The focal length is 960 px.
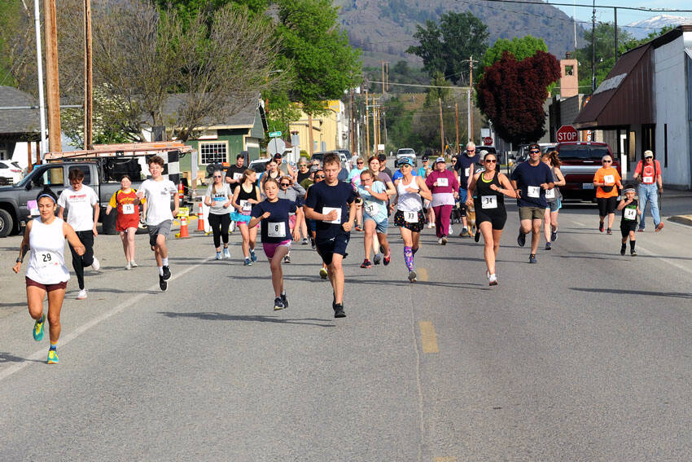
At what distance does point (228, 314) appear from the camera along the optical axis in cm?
1158

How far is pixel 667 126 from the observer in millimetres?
40375

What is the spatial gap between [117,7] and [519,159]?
26.6 meters

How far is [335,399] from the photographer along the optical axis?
23.5 ft

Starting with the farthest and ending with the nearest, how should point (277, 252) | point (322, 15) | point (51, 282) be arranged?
point (322, 15) > point (277, 252) > point (51, 282)

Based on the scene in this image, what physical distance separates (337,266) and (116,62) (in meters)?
36.3

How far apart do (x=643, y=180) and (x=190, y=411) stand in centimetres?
1636

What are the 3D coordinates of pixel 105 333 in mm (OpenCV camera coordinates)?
(-2623, 1118, 10516)

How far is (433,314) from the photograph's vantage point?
11.1 m

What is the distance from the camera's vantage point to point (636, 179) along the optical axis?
2119cm

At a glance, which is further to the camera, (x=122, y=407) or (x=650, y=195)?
(x=650, y=195)

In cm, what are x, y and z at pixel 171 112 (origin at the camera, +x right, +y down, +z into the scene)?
(-975, -664, 5388)

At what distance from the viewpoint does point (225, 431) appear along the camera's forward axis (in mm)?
6395

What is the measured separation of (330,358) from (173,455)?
2.93m

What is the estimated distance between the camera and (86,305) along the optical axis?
1280cm

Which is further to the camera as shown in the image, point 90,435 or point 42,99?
point 42,99

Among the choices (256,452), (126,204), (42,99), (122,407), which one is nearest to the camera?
(256,452)

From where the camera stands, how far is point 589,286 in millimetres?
13398

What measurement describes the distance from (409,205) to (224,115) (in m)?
34.5

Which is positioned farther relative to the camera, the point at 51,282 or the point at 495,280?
the point at 495,280

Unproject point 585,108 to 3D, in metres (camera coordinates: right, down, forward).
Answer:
(11.89, -6.05, 47.81)

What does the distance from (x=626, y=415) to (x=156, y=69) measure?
40.8 meters

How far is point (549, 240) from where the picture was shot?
61.3 ft
